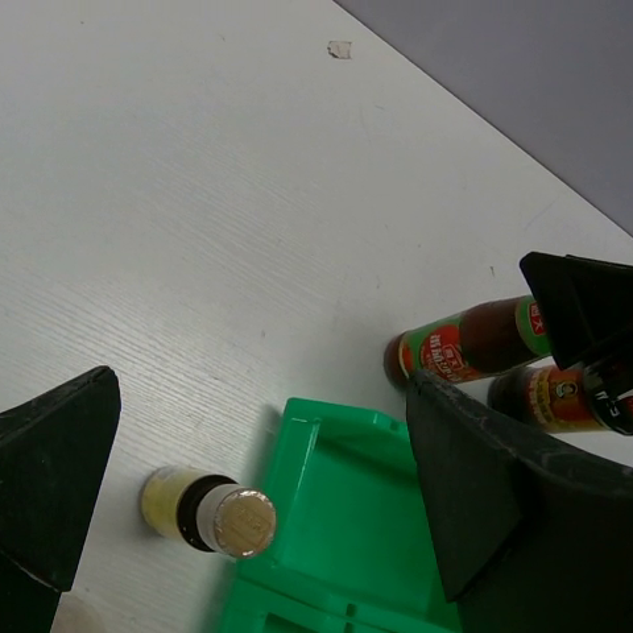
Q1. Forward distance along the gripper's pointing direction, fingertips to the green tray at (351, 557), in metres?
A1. around 0.025 m

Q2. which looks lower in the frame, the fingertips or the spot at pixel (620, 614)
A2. the spot at pixel (620, 614)

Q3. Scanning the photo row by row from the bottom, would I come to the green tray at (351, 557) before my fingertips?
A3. yes

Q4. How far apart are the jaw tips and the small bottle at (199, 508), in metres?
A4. around 0.105 m

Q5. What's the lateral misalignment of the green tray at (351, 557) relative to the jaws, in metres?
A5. 0.059 m to the right

